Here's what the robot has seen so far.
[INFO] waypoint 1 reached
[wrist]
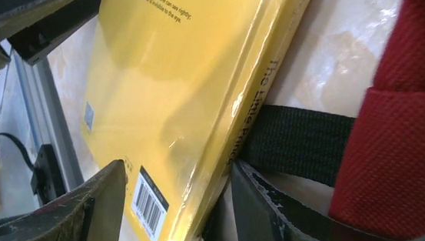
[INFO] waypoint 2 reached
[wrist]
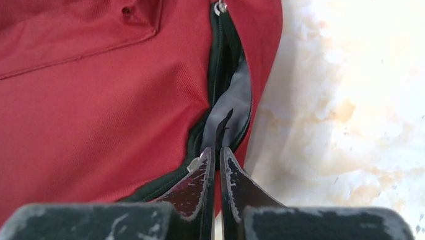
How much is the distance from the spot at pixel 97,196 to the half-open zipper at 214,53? Around 0.142 meters.
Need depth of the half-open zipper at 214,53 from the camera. Around 0.195 meters.
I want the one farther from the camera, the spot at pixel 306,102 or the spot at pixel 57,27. The spot at pixel 57,27.
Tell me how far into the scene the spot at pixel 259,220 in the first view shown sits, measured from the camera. Around 0.098 meters.
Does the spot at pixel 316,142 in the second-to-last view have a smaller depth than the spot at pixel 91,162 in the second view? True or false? True.
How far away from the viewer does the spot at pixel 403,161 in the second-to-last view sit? Around 0.073 meters.
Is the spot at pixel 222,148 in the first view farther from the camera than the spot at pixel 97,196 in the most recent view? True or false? False.
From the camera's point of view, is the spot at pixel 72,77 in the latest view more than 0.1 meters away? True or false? True.
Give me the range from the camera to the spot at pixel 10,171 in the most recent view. Around 0.235 meters.
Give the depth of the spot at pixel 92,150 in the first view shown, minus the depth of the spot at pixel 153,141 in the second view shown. 0.042 meters.
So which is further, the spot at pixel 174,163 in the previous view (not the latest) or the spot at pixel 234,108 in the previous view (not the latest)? The spot at pixel 174,163 in the previous view (not the latest).
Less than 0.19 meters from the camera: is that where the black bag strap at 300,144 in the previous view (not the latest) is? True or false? True.
